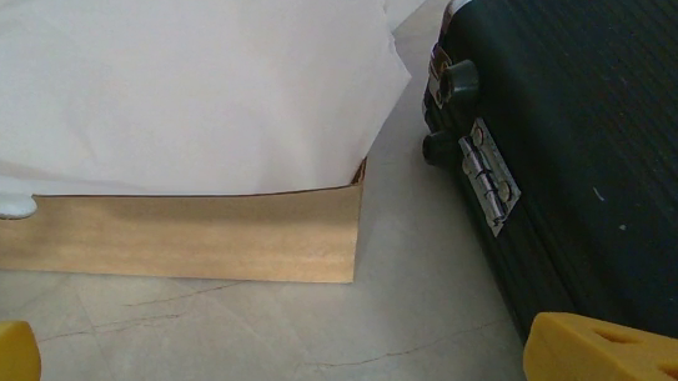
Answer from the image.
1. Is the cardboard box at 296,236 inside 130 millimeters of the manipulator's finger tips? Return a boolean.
true
